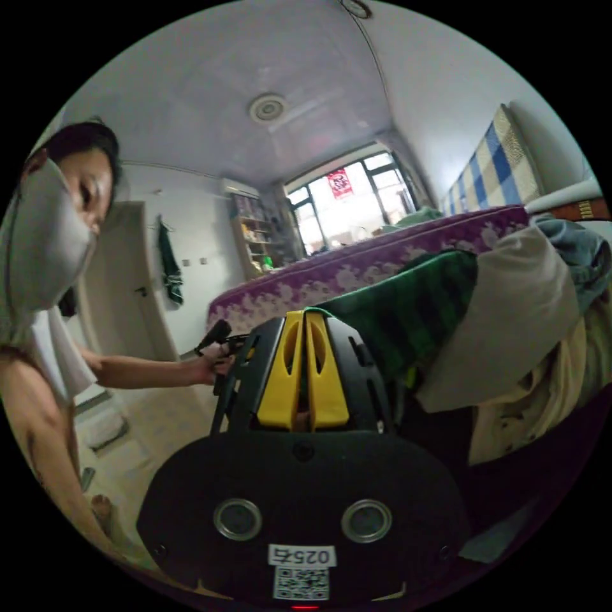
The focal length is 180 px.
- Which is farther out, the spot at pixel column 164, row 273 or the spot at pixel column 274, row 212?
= spot at pixel column 274, row 212
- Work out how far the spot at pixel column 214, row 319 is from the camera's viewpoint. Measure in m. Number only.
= 1.60
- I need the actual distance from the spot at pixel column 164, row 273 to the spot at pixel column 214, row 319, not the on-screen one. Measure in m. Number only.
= 1.40
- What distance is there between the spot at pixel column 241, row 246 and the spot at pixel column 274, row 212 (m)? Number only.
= 1.58
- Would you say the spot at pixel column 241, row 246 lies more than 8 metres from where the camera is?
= no
